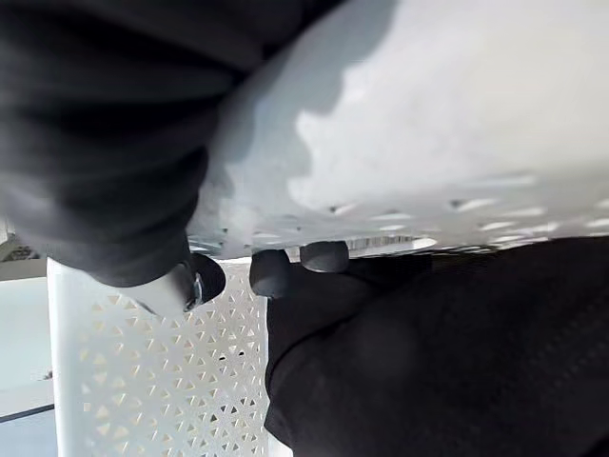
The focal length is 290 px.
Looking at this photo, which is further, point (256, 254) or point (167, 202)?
point (256, 254)

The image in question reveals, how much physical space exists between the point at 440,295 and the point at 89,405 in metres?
0.197

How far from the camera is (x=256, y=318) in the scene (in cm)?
23.6

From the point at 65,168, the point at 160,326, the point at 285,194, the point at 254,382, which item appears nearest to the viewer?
the point at 65,168

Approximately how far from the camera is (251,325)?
235 mm

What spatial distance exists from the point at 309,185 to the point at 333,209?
0.036 ft

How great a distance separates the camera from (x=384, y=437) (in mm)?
123

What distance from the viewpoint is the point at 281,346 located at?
0.189m

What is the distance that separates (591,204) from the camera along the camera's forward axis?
0.199 ft

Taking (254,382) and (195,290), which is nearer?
(195,290)

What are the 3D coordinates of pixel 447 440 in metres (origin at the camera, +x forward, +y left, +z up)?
(0.108, -0.057, -0.075)

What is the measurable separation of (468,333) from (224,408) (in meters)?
0.177

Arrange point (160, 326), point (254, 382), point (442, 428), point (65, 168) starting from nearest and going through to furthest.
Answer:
1. point (65, 168)
2. point (442, 428)
3. point (160, 326)
4. point (254, 382)

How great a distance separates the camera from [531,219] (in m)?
0.077

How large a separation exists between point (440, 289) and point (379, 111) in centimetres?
14.3

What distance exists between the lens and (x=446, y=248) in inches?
5.77

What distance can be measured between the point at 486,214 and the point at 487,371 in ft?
0.258

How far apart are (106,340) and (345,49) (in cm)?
17.9

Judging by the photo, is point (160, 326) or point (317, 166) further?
point (160, 326)

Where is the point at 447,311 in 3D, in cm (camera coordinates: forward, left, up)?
(14.8, -7.7, -3.6)

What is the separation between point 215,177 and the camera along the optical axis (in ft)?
0.205

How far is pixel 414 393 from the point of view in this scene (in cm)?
12.7

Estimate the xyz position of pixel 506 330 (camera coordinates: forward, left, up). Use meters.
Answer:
(0.123, -0.090, -0.038)
